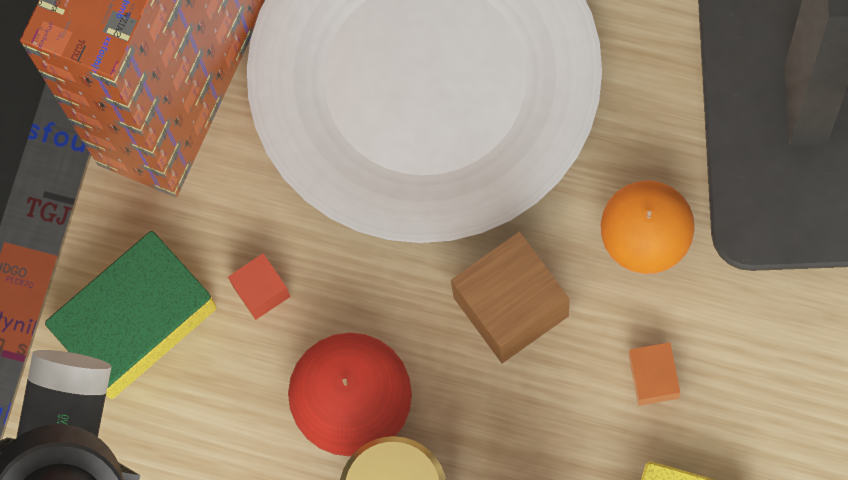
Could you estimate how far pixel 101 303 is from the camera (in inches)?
69.81

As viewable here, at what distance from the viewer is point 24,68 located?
104.46 inches

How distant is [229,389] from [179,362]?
0.038 m

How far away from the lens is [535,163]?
180.7 centimetres

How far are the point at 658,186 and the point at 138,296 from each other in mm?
346

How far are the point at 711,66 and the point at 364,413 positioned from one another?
1.113ft

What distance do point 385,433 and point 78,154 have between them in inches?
42.01

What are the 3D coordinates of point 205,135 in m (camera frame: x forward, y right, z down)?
(1.835, -0.148, -0.071)

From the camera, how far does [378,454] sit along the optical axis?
1.656 m

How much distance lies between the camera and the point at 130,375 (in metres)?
1.780

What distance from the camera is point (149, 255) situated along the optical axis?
1.779m

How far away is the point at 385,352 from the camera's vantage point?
1736 millimetres

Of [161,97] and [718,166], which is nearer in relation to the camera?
[161,97]

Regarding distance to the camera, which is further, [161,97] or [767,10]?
[767,10]

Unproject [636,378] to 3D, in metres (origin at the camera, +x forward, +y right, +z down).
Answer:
(1.761, 0.138, 0.090)

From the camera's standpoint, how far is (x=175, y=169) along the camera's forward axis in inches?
70.53
